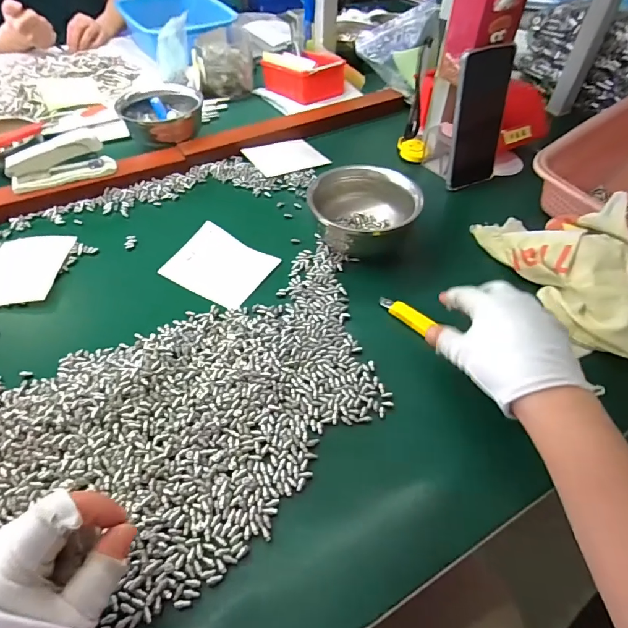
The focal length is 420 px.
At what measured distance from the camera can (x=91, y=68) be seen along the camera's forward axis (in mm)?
805

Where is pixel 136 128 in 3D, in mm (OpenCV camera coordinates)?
(-271, -282, 634)

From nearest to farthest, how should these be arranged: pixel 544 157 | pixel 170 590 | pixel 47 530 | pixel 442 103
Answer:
pixel 47 530
pixel 170 590
pixel 544 157
pixel 442 103

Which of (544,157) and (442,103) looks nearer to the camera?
(544,157)

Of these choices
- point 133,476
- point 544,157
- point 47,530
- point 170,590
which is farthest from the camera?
point 544,157

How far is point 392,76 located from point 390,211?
1.394 ft

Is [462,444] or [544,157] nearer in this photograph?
[462,444]

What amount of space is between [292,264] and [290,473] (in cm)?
24.1

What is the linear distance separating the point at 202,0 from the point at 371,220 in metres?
0.919

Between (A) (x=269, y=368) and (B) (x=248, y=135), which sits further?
(B) (x=248, y=135)

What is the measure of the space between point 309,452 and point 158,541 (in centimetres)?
12.3

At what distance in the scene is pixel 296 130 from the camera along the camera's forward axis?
2.172 feet

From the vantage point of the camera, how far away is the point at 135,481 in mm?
312

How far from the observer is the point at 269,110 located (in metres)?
0.772

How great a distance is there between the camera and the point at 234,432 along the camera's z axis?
345 mm

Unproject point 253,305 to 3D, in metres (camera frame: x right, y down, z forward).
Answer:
(-0.065, -0.010, 0.443)

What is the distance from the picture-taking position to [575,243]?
422 mm

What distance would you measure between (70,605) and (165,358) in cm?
20.7

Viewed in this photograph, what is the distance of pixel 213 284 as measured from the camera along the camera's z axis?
0.467m

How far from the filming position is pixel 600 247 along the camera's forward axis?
0.403 metres

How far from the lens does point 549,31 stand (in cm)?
69.9

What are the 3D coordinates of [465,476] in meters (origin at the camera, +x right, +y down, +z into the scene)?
(0.145, 0.156, 0.399)

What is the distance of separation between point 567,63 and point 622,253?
19.40 inches
